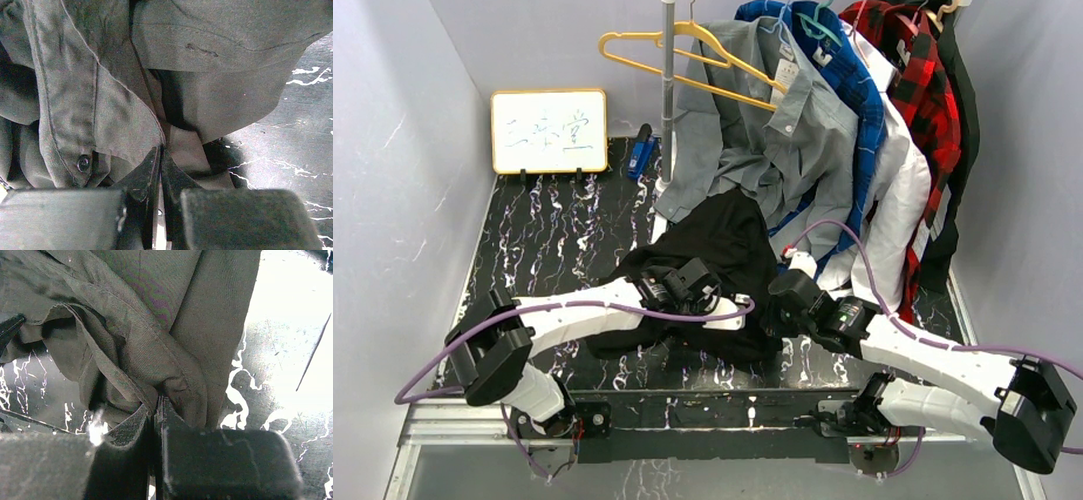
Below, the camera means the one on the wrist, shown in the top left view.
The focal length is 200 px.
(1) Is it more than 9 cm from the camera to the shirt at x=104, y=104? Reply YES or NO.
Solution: YES
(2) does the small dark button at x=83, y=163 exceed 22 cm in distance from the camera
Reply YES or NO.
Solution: NO
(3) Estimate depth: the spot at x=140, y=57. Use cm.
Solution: 12.4
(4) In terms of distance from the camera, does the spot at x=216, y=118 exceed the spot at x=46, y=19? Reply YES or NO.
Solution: YES
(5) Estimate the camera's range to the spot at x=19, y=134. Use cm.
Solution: 15.2
